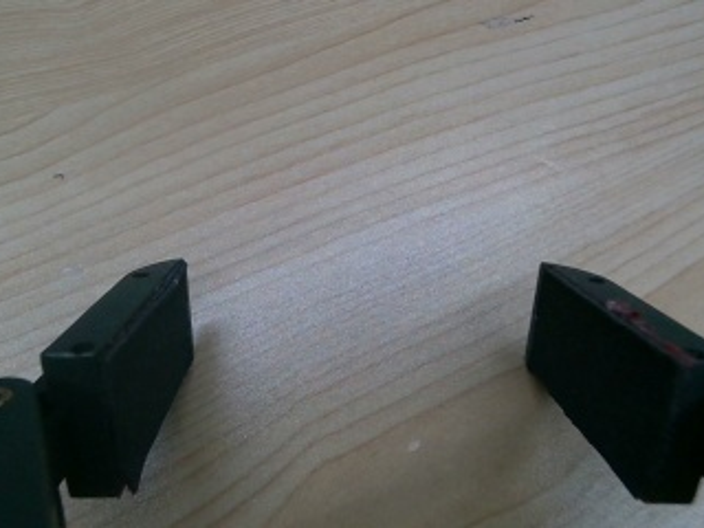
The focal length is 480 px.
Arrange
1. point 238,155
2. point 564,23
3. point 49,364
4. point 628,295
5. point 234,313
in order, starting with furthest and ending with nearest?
point 564,23 > point 238,155 > point 234,313 > point 628,295 > point 49,364

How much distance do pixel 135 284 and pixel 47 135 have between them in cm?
8.4

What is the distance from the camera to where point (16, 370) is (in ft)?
0.33

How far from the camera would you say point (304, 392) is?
10.5cm

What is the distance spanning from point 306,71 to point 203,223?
0.06m

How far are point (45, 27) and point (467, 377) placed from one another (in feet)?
0.56

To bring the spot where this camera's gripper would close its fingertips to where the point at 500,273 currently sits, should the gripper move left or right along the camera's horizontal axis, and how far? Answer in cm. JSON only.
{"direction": "right", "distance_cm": 3.6}

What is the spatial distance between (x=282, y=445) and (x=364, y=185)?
70mm

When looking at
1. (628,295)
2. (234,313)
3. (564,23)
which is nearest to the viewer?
(628,295)

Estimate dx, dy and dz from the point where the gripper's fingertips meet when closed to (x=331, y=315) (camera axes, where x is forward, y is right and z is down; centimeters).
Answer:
(0.0, -0.6, 0.5)

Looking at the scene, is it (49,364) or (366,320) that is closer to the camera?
(49,364)

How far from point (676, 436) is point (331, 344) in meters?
0.07

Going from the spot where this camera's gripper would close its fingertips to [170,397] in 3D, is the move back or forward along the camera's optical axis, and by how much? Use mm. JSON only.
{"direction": "back", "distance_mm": 33}

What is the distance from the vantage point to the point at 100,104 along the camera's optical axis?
13.9 cm

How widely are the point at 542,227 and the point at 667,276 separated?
0.105 ft

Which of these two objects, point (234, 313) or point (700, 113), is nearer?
point (234, 313)

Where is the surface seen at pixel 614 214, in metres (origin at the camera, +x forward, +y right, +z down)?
(0.133, 0.070, -0.013)

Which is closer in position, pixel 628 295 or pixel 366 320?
pixel 628 295

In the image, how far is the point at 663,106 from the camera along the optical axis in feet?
0.50

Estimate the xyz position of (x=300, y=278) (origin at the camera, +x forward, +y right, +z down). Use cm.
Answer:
(11.8, -1.3, 0.4)

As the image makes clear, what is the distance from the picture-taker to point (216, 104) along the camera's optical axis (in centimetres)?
14.1

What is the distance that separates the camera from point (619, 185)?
13.8 centimetres

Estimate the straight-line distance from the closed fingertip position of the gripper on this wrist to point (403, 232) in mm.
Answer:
24

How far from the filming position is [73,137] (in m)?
0.13

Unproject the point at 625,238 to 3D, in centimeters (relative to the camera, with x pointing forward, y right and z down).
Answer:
(13.0, 7.1, -0.7)

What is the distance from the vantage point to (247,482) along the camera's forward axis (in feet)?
0.32

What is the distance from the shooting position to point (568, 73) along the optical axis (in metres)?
0.16
